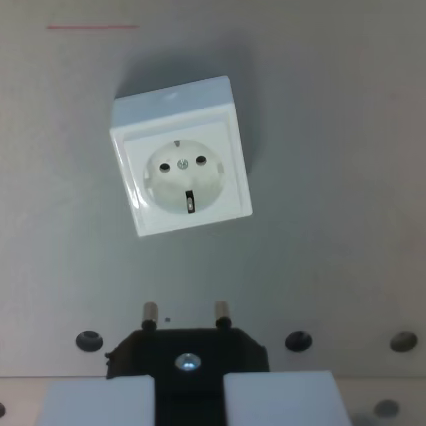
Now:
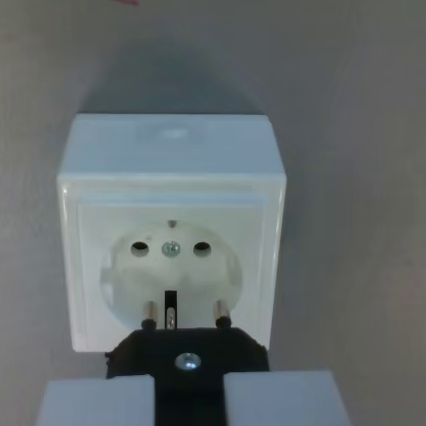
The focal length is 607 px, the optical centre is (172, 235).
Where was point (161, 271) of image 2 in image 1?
[180, 180]
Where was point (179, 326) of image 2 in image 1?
[197, 209]
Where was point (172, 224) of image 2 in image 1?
[177, 144]
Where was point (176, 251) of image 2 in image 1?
[186, 165]
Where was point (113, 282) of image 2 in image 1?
[152, 188]
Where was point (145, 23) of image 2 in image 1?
[143, 36]
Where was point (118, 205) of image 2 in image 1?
[145, 138]
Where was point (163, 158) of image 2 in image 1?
[166, 109]
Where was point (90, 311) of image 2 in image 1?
[142, 207]
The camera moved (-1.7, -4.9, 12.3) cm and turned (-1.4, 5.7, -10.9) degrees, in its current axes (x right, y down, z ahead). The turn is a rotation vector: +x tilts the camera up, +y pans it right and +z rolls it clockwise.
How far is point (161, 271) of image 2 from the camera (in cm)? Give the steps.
Match in image 1: (180, 180)
Lens distortion: small
Corrected for the turn = (180, 180) rotated by (1.4, -5.7, 10.9) degrees = (132, 162)
Shift in y = 162 − 271 = -109 px
Pixels from centre = 162 − 235 = -73 px
Depth = (focal length × move down − pixels from centre × move ahead) ÷ shift = (607 × (-4.9) − (-73) × 12.3) ÷ (-109) = (-2974.3 − (-897.9)) ÷ (-109) = -2076.4 ÷ (-109) = 19.0 cm
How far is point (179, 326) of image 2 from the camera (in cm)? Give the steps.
Match in image 1: (197, 209)
Lens distortion: small
Corrected for the turn = (197, 209) rotated by (1.4, -5.7, 10.9) degrees = (143, 194)
Shift in y = 194 − 326 = -132 px
Pixels from centre = 194 − 235 = -41 px
Depth = (focal length × move down − pixels from centre × move ahead) ÷ shift = (607 × (-4.9) − (-41) × 12.3) ÷ (-132) = (-2974.3 − (-504.3)) ÷ (-132) = -2470 ÷ (-132) = 18.7 cm
